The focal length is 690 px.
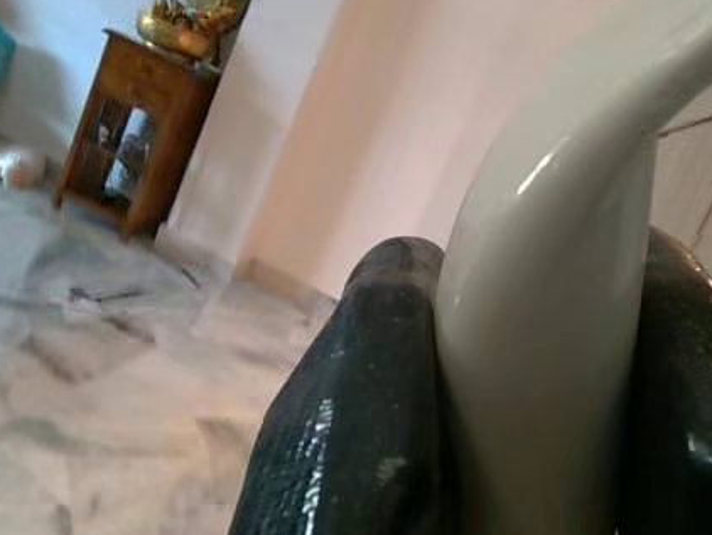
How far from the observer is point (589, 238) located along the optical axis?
5.7 cm

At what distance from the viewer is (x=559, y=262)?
5.9 centimetres

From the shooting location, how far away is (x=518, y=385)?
0.064 metres

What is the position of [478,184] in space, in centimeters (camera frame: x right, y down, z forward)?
(1.3, -0.9, 6.9)

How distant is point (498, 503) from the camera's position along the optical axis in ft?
0.229

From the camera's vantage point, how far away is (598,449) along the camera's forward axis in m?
0.065

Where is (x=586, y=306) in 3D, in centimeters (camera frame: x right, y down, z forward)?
(2.0, 0.3, 5.9)

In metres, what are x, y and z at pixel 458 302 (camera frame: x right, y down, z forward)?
(0.010, 0.003, 0.064)

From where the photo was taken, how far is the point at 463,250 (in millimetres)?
64

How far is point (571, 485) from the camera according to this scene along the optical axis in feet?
0.219

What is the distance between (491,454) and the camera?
0.068m

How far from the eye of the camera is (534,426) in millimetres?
65
